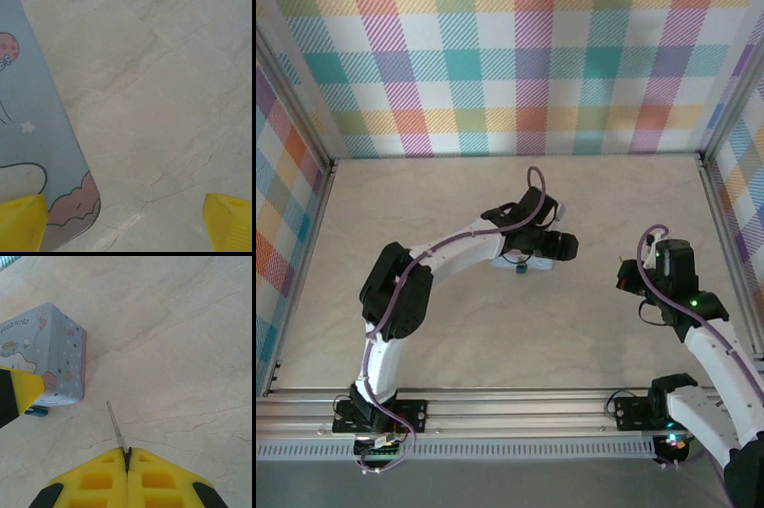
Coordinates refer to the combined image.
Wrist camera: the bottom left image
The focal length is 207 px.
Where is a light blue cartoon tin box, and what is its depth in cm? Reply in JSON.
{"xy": [31, 350], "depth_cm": 26.6}
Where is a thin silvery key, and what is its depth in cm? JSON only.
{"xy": [115, 426], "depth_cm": 26.6}
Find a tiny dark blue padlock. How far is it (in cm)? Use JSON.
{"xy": [37, 411], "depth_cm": 31.4}
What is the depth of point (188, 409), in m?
0.23
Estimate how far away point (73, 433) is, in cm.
29.6
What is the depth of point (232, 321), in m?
0.23
